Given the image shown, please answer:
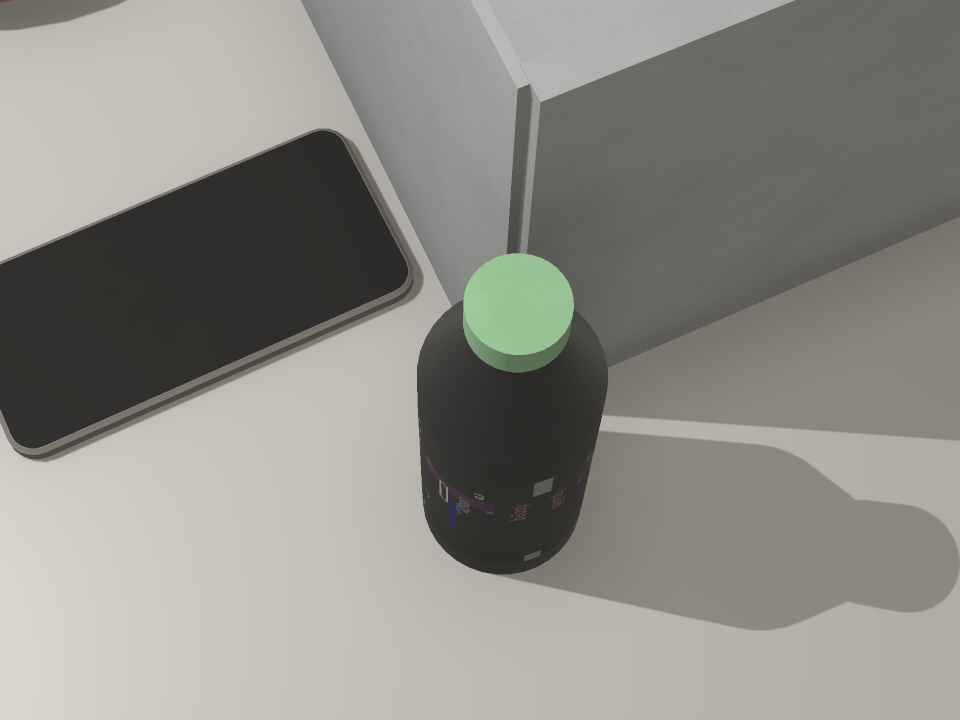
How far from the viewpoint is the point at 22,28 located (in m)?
0.728

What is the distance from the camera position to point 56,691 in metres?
0.632

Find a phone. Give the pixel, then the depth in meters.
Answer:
(191, 290), 0.679 meters

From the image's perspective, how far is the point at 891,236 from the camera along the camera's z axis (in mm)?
688

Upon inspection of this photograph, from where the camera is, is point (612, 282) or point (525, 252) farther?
point (612, 282)

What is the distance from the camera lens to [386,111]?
25.67 inches

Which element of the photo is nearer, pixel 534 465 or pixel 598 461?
pixel 534 465

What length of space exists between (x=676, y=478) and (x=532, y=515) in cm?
9.7

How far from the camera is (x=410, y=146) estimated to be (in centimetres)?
63.5

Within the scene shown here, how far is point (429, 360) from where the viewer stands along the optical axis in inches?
21.10

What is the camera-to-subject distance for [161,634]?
0.640 m

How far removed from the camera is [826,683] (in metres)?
0.637

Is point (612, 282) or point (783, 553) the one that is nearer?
point (612, 282)

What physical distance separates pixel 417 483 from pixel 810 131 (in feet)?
0.649

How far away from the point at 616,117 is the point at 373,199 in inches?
8.64

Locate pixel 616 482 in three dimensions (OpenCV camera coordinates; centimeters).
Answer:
(5.0, 4.5, 66.2)

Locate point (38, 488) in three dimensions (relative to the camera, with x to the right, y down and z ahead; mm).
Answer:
(-159, 46, 658)

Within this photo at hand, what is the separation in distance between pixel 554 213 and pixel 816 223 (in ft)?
0.478
